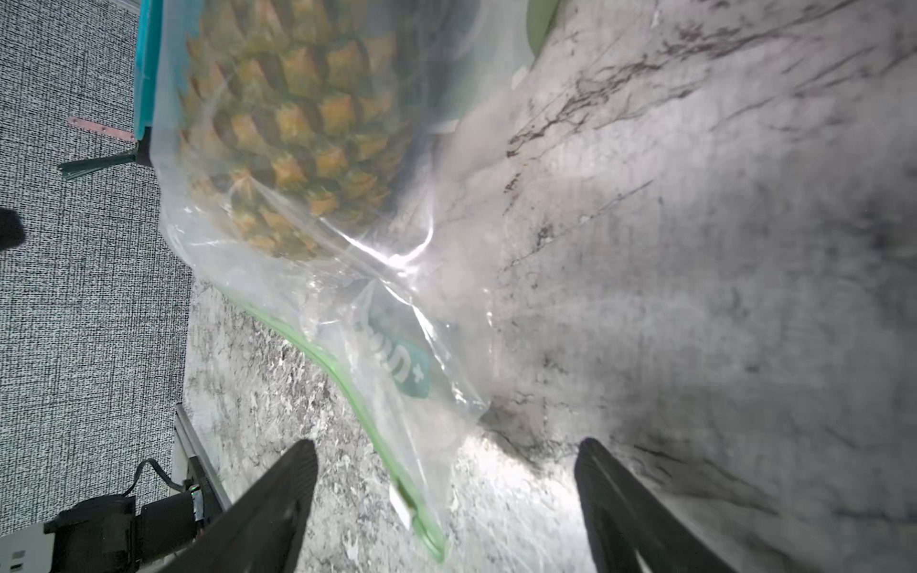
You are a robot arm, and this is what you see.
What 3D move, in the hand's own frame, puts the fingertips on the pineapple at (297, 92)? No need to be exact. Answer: Left by 6 cm; up by 9 cm; forward by 8 cm.
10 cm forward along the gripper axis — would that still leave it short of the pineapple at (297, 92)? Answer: No.
